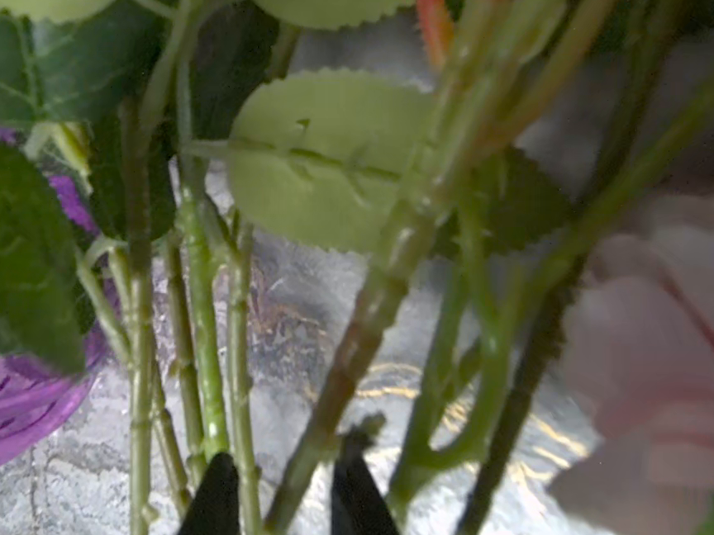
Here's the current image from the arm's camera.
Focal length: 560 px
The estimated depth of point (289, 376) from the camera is 14.8 centimeters.
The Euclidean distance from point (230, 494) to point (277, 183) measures 4.5 centimeters.
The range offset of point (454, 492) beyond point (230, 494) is 5.0 centimeters.
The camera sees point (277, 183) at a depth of 9.4 centimeters.
